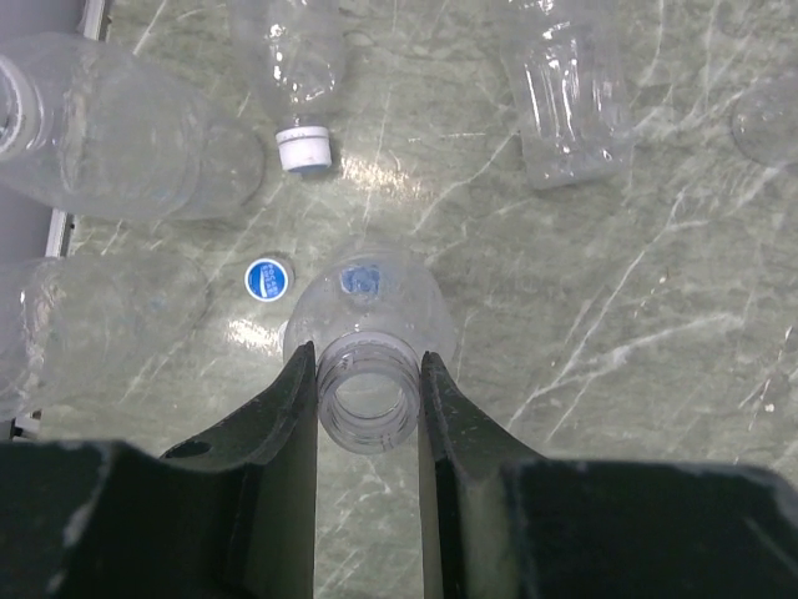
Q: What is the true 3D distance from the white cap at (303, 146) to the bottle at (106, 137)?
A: 129 mm
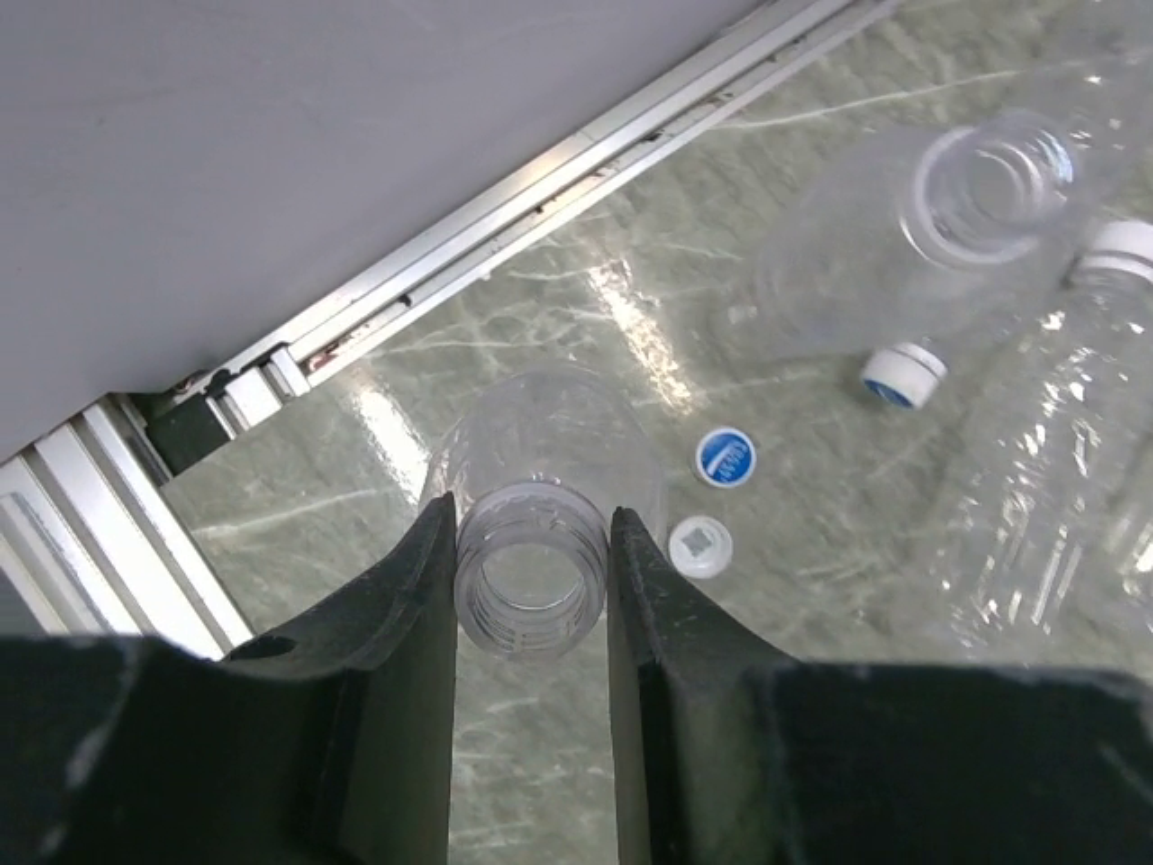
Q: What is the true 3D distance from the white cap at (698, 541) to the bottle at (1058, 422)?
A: 191 mm
